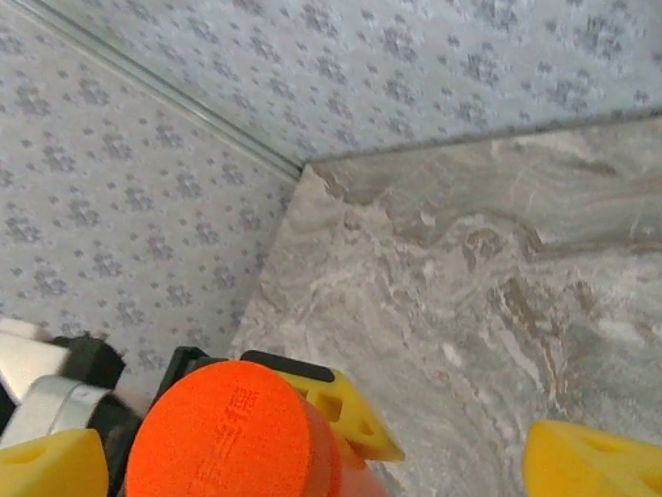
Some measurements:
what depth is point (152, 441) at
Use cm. ~12.9 centimetres
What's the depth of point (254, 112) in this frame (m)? ~0.819 metres
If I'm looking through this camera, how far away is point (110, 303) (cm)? ~79.8 centimetres
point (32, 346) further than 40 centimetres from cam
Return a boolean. false
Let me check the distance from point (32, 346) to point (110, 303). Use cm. ~68.8 centimetres
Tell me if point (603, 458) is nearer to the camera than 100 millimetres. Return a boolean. true
